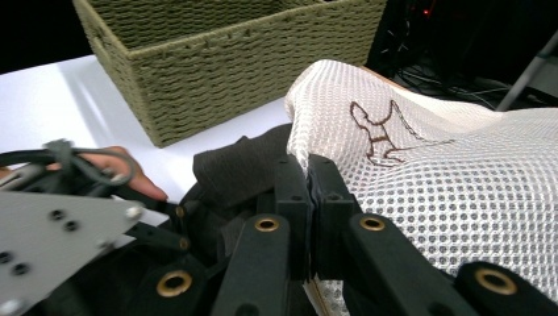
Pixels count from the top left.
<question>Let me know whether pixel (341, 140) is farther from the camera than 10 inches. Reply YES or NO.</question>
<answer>NO</answer>
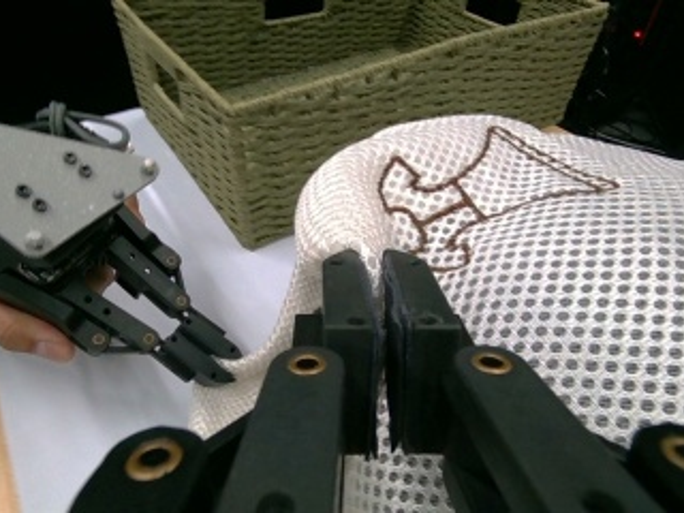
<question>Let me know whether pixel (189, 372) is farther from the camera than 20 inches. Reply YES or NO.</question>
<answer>NO</answer>
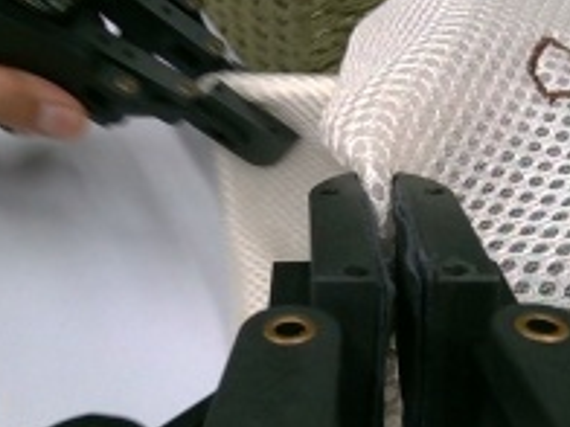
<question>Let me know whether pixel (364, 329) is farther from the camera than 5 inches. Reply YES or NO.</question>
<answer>NO</answer>
